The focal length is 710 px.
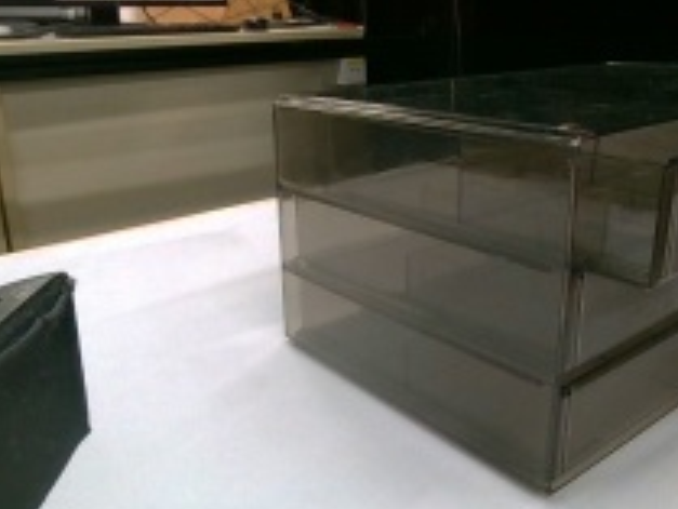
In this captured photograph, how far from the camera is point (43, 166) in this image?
1.108m

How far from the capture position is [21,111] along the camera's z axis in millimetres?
1064

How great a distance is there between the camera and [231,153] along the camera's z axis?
4.274 feet

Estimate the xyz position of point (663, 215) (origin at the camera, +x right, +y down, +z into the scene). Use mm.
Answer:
(95, -11, 203)

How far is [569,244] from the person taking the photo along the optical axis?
0.187m

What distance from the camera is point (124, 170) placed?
3.899 ft

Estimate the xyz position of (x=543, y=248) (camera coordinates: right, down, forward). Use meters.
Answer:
(0.057, -0.002, 0.194)

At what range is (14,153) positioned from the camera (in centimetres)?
107.5

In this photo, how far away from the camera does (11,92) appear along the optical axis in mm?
1047

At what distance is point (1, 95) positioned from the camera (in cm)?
104.0

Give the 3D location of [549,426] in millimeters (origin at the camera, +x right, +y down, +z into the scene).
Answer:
(62, 51, 206)

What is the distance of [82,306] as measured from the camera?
1.122ft
